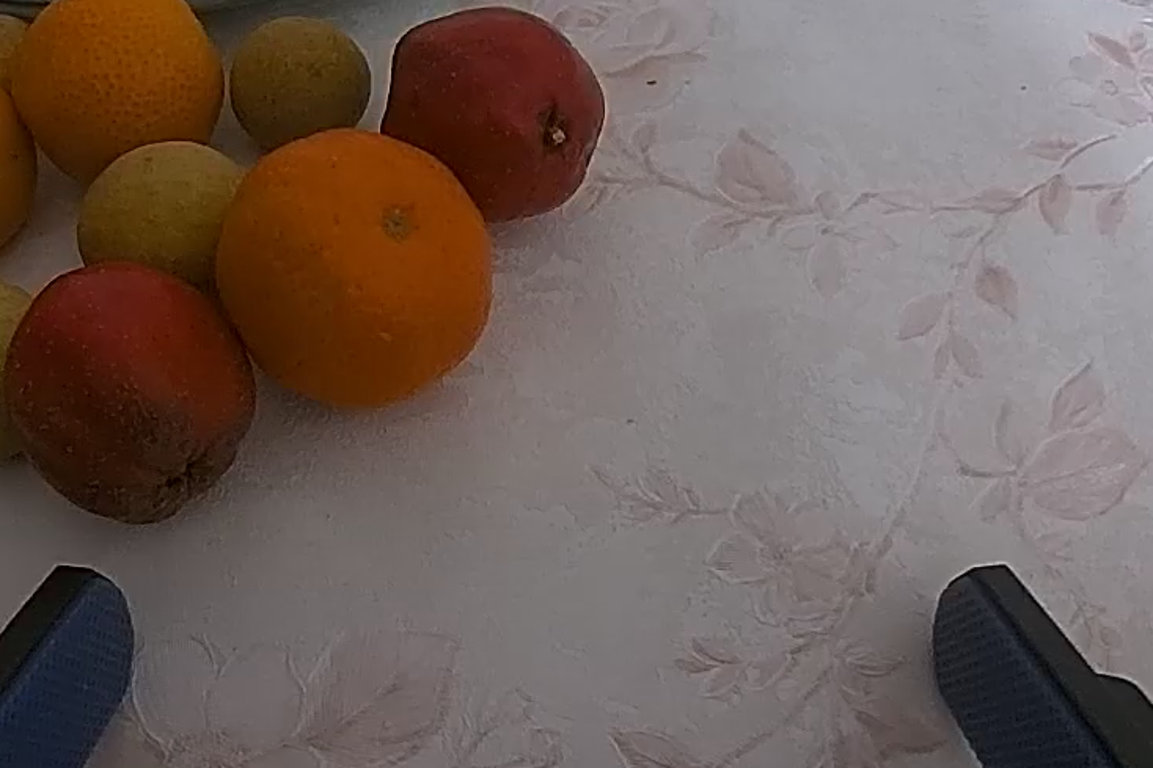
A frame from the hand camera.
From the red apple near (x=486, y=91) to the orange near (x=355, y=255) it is 3.2 centimetres.
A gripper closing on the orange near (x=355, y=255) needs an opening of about 3.3 centimetres.
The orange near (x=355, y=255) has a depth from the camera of 11.1 centimetres.
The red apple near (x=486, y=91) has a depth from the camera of 12.9 centimetres.
